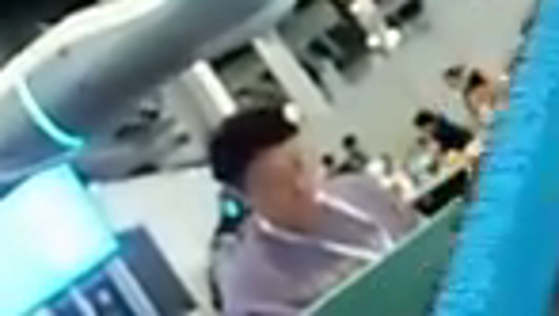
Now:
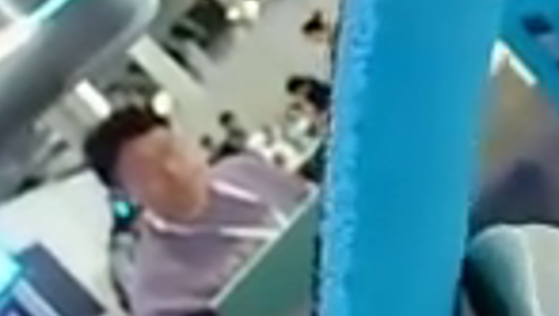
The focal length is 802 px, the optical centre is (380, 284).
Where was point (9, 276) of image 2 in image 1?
[106, 252]
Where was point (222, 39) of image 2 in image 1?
[358, 64]
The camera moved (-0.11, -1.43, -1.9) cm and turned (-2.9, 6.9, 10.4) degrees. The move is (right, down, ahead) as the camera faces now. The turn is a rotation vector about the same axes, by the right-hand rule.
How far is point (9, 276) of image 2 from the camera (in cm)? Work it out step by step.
Match in image 1: (106, 252)
Lens distortion: too large to triangulate
Depth ≈ 217.3 cm
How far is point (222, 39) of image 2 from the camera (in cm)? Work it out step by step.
Match in image 1: (358, 64)
Lens distortion: too large to triangulate
Depth ≈ 667.7 cm
